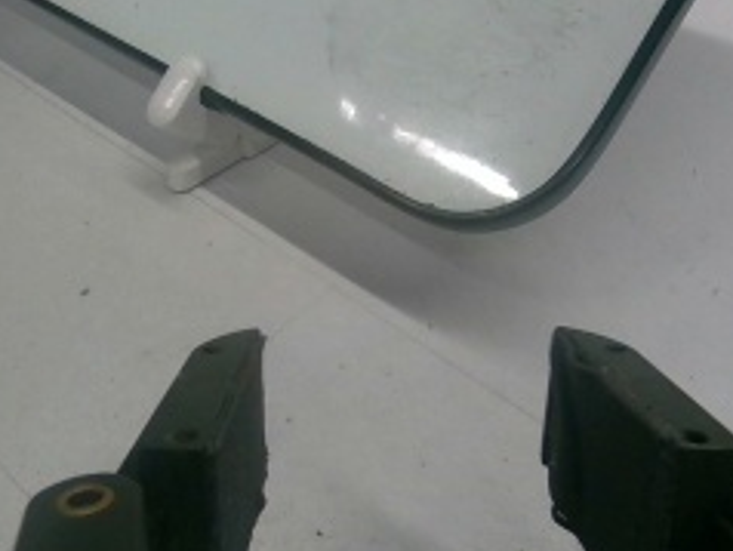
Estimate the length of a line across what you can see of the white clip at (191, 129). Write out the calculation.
True size: about 3.3 cm
Edge pixels: (154, 89), (227, 169)
Apparent size = sqrt((227 - 154)^2 + (169 - 89)^2) = 108 px
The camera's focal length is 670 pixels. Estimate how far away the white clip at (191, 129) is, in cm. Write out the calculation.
Depth = focal length * true size / apparent size = 670 * 3.3 / 108 = 20.5 cm
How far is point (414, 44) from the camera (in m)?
0.168
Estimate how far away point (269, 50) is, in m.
0.186
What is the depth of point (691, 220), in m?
0.207
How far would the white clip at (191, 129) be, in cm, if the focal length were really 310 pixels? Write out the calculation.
Depth = focal length * true size / apparent size = 310 * 3.3 / 108 = 9.5 cm
